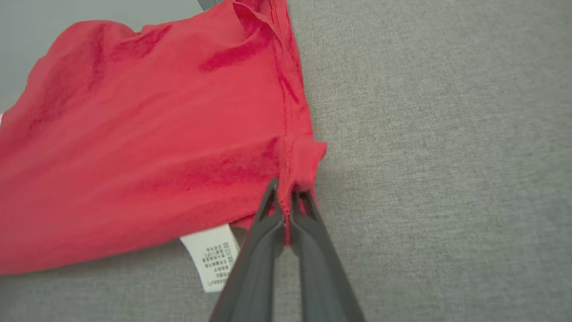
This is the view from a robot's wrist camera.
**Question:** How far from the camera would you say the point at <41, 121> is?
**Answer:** 20.6 cm

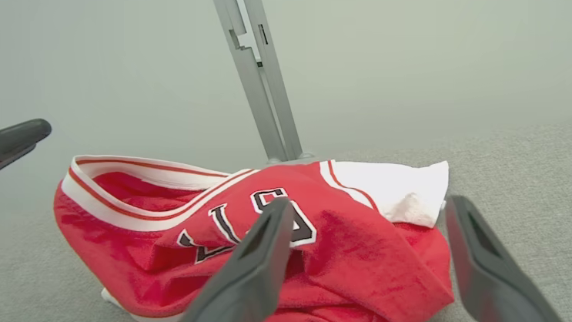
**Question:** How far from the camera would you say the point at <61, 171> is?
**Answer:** 91.3 cm

